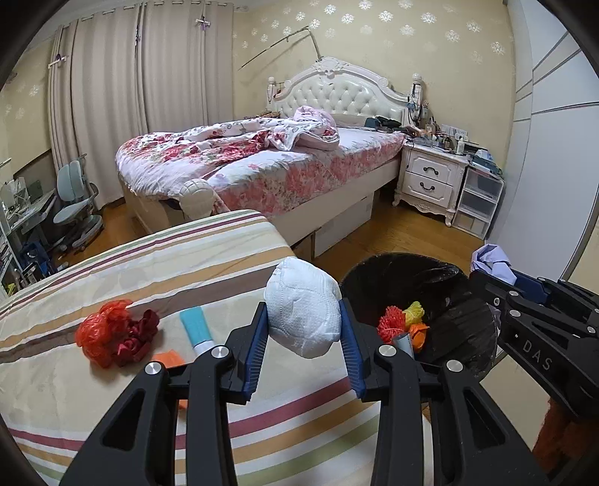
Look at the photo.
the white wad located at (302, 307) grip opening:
1.7 inches
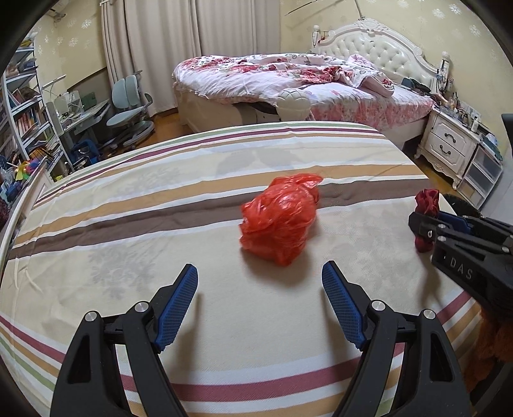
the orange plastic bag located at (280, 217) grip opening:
1.7 inches
